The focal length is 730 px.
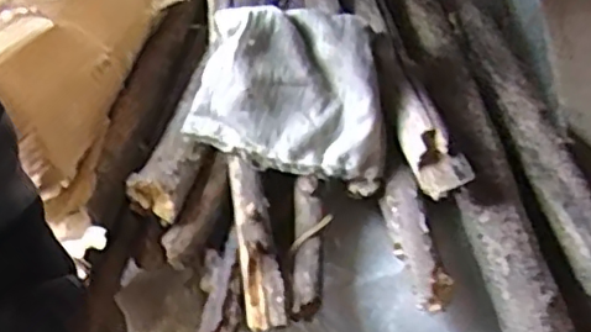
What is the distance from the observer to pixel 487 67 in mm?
736

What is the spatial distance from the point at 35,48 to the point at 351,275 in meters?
0.34

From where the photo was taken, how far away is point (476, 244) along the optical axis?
64.3 centimetres

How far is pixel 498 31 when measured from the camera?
0.76 meters

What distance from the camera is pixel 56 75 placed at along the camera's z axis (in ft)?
2.09

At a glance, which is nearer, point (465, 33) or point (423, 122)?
point (423, 122)

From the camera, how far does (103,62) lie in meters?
0.67

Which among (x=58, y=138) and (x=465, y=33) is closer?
(x=58, y=138)

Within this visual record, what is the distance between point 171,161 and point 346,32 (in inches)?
7.54

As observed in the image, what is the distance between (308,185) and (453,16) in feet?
0.84

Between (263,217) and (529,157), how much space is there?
0.854 ft

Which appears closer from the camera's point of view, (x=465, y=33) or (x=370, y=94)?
(x=370, y=94)

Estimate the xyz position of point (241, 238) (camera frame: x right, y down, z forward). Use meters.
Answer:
(-0.045, 0.060, 0.604)

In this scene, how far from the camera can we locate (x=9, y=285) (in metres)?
0.39

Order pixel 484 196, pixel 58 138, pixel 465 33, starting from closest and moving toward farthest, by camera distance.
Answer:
pixel 58 138, pixel 484 196, pixel 465 33

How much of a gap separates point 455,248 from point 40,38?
0.41 m

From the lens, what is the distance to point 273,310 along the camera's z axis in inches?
22.56

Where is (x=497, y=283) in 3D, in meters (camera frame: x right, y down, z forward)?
(0.171, 0.099, 0.625)

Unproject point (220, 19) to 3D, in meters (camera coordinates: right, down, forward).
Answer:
(-0.068, -0.133, 0.660)

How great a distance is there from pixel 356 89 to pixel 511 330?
240mm

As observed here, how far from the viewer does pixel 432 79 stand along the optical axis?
2.376 feet

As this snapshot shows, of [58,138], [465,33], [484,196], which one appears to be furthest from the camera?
[465,33]

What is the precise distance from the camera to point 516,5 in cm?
83.8
